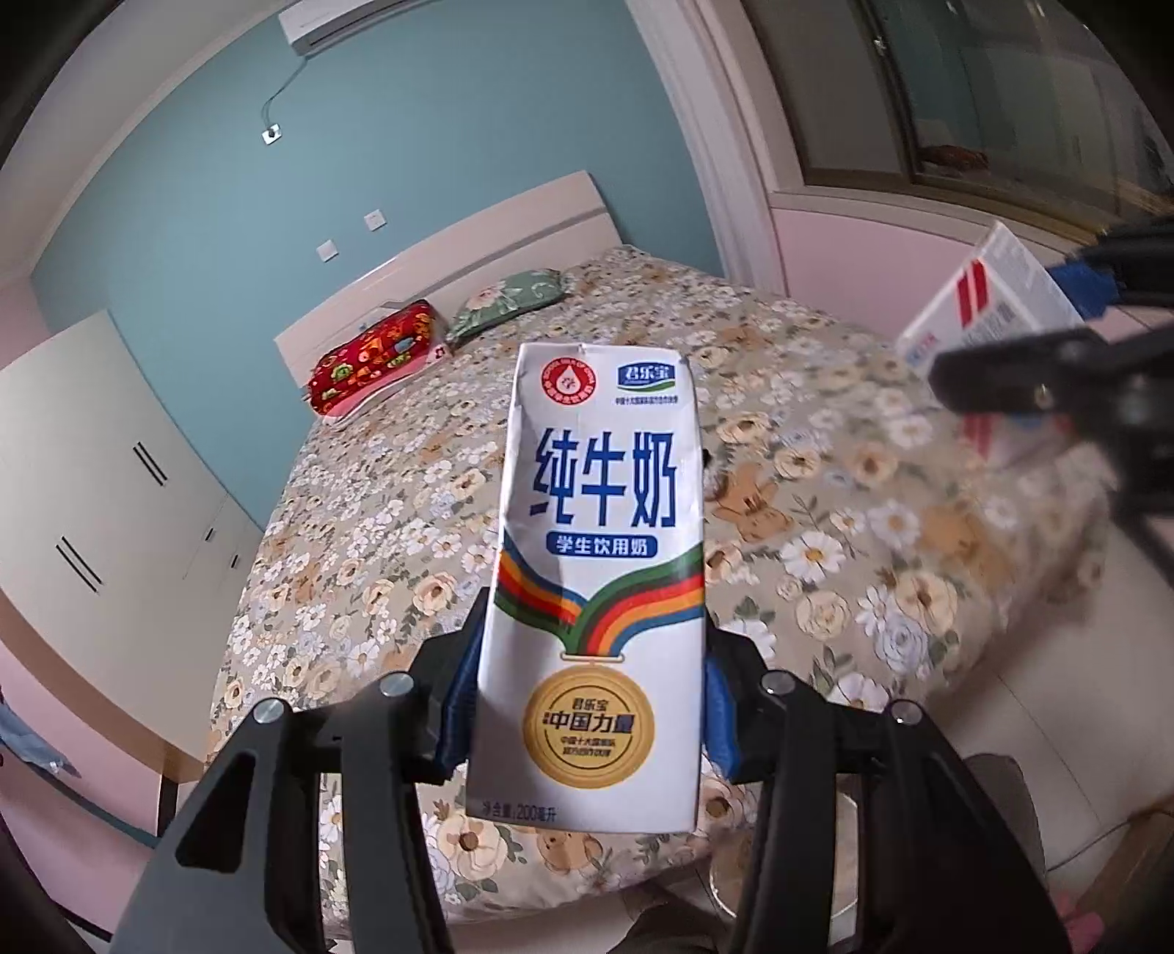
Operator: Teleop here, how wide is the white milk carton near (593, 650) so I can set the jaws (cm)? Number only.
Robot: 4.5
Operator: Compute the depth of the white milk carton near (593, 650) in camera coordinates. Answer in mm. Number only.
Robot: 89
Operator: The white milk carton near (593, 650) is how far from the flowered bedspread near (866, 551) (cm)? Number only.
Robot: 51.1
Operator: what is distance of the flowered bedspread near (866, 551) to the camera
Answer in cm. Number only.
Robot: 47.3
